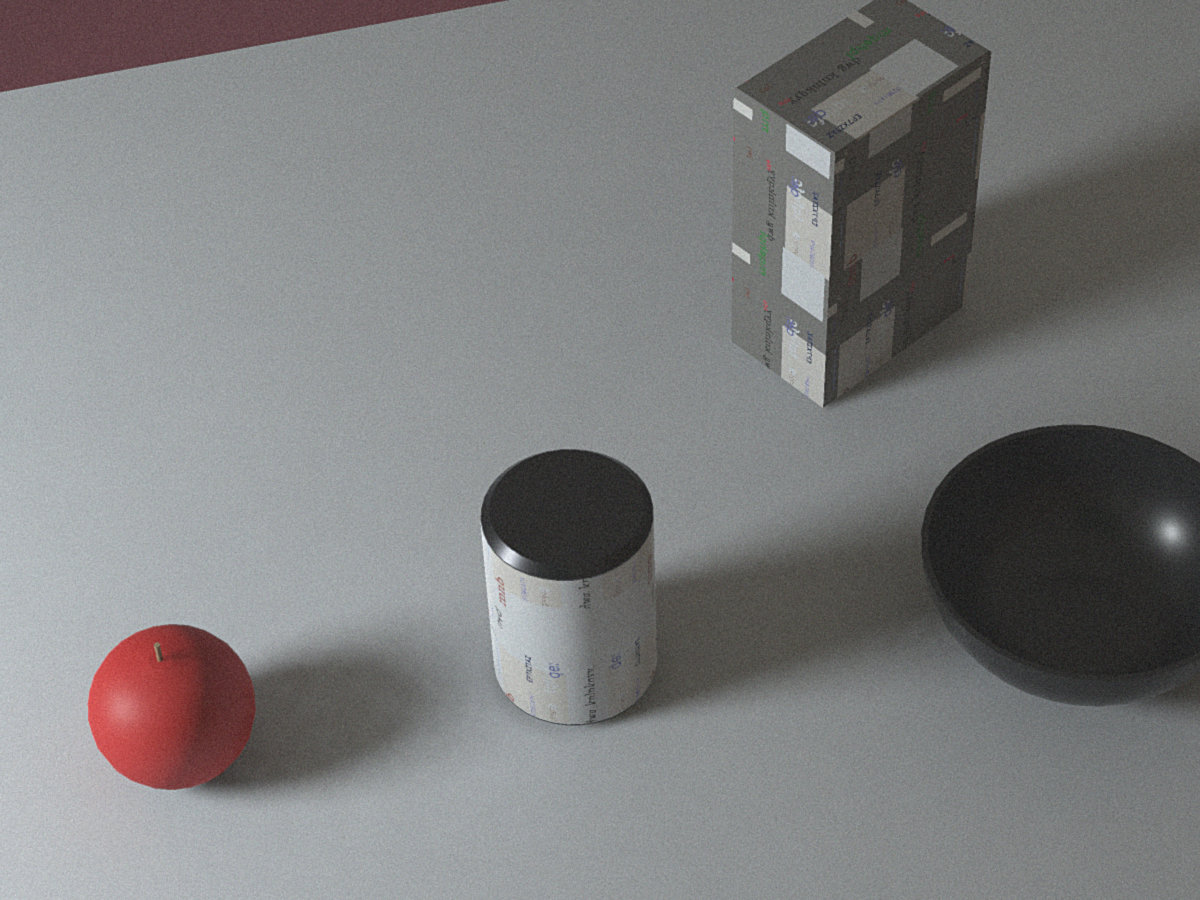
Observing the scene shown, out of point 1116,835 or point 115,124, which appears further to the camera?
point 115,124

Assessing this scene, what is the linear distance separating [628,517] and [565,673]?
80mm

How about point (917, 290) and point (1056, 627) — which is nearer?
point (1056, 627)

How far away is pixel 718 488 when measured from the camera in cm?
128.7

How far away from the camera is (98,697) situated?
1144 millimetres

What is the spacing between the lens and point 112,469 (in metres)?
1.307

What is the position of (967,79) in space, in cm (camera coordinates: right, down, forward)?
(17.1, -17.2, 124.2)

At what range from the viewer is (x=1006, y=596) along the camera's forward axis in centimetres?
123.0

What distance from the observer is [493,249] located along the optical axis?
140.4 centimetres

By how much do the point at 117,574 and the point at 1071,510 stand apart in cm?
45.0

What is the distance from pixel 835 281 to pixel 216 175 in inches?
14.92

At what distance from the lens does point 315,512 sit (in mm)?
1284

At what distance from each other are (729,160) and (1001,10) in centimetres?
20.2

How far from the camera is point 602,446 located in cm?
130.7

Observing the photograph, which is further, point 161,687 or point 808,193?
point 808,193

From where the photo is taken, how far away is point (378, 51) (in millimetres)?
1518

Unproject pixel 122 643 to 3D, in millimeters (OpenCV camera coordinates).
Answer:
(-207, 84, 1158)
